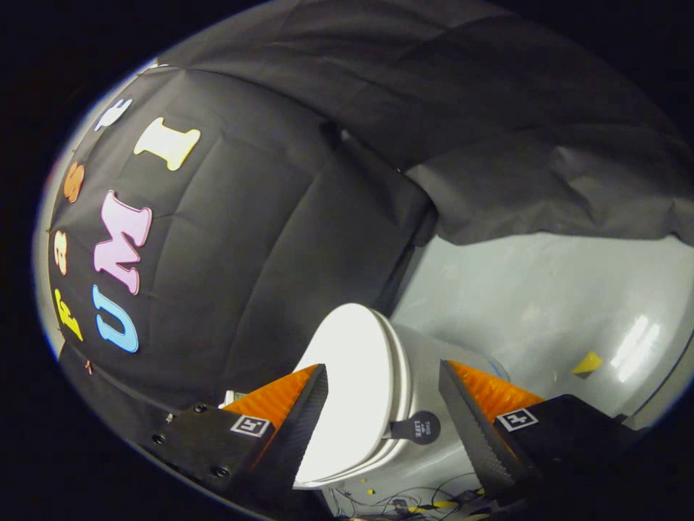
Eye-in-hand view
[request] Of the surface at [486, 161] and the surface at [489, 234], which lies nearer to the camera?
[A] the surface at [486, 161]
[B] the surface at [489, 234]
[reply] [A] the surface at [486, 161]
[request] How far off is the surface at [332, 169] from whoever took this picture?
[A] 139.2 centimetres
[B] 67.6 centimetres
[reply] [B] 67.6 centimetres
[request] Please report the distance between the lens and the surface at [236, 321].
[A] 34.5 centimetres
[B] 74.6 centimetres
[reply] [B] 74.6 centimetres
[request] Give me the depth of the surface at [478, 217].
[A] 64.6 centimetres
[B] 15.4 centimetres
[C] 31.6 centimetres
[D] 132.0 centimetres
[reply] [A] 64.6 centimetres
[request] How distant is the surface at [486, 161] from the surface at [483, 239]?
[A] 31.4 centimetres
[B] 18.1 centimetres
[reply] [A] 31.4 centimetres
